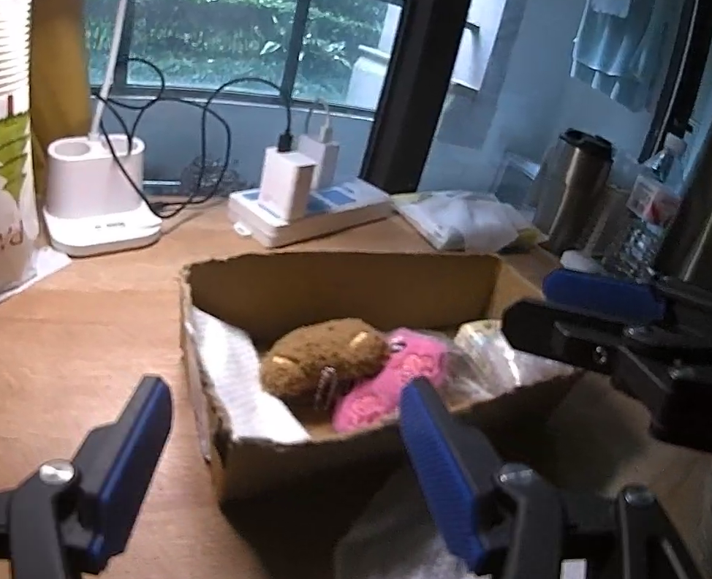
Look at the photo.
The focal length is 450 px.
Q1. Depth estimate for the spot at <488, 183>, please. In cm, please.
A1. 244.1 cm.

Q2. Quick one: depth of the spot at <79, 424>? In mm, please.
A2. 203 mm.

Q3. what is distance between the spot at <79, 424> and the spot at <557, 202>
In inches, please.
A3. 23.7 in.

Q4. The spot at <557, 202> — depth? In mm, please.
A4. 575 mm.

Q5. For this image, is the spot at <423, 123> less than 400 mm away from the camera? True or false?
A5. False.

